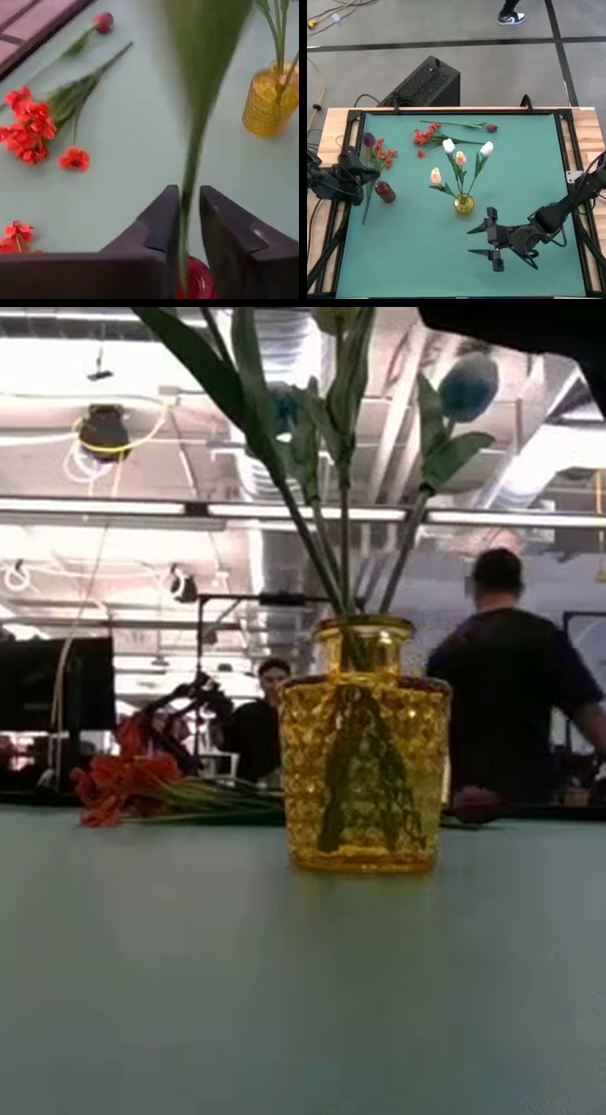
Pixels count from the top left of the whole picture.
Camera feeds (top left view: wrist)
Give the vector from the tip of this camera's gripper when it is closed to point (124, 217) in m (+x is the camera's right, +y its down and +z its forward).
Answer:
(-0.046, 0.062, 0.220)

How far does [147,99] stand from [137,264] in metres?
0.419

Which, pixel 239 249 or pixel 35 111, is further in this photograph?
pixel 35 111

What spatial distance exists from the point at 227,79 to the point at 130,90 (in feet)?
0.566

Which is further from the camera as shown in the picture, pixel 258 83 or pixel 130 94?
pixel 130 94

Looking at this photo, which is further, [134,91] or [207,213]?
[134,91]

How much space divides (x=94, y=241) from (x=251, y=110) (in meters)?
0.272

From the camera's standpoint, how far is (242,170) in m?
0.366

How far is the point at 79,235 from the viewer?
1.036 ft

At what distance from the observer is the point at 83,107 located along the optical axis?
430mm

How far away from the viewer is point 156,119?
16.49 inches

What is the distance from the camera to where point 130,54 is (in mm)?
510

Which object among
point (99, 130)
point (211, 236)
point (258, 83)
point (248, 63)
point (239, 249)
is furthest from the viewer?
point (248, 63)

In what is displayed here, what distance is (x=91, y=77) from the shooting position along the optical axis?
463 mm

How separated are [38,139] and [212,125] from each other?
25.0 centimetres

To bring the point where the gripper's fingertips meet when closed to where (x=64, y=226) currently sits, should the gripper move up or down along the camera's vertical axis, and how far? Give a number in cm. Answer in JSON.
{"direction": "down", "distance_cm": 7.0}

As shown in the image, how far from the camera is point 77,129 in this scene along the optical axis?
0.405 metres

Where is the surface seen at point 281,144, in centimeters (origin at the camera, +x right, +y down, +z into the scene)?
(19.8, -0.8, 39.3)

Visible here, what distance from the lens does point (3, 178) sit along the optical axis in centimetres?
35.6

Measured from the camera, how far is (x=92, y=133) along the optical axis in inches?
15.79

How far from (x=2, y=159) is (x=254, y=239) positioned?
15.04 inches

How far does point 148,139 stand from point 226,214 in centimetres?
32.2

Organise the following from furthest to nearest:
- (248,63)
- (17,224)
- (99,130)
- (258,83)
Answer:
(248,63), (99,130), (258,83), (17,224)

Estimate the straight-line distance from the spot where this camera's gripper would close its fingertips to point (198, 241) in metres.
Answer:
0.226

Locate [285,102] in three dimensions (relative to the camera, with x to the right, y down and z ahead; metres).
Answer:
(0.179, -0.062, 0.345)

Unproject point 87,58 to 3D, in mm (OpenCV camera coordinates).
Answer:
(-113, -167, 501)

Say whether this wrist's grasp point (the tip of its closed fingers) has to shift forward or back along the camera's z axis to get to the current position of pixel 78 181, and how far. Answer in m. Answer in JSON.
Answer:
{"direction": "forward", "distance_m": 0.247}
